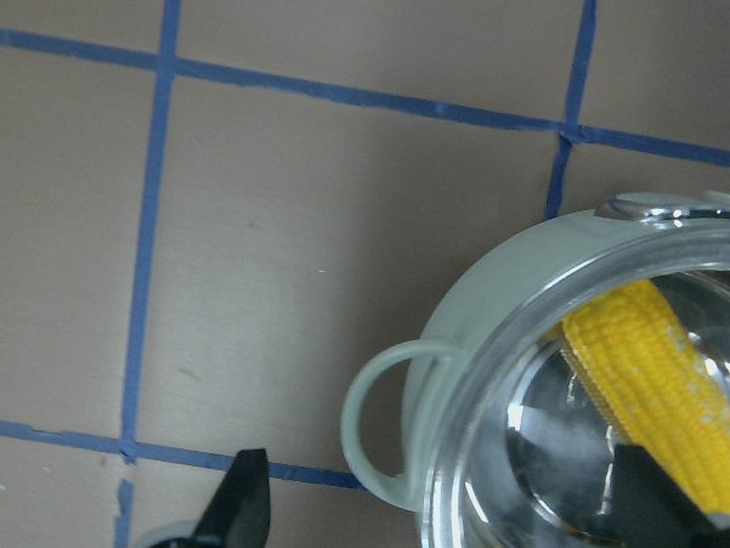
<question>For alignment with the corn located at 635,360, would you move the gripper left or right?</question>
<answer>right</answer>
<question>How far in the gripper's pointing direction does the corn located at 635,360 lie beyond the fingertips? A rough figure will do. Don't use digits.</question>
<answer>one hundred thirty millimetres</answer>
